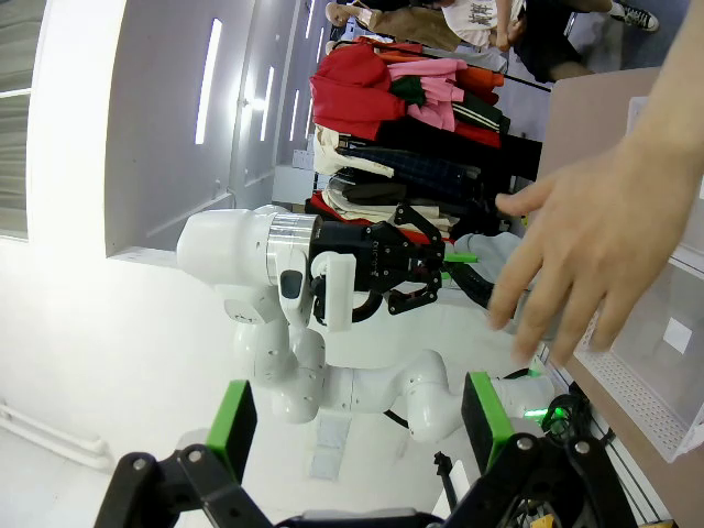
1. In terms of distance to the camera, which is greater: point <210, 226> or point <79, 499>?
Point <79, 499> is further away.
2. If I'm looking through this camera, how far away is point <365, 462>?
About 2.29 m.
3. Assess if point <449, 191> is at a larger distance from the camera than point <406, 388>.
Yep.
4. Camera-to-point <133, 417> range?
Approximately 2.05 m.
5. How far is point <92, 392> away from point <365, 462>?
Roughly 1.75 m in a straight line.
6. Camera distance of point <92, 392>?
Somewhere near 2.00 m.
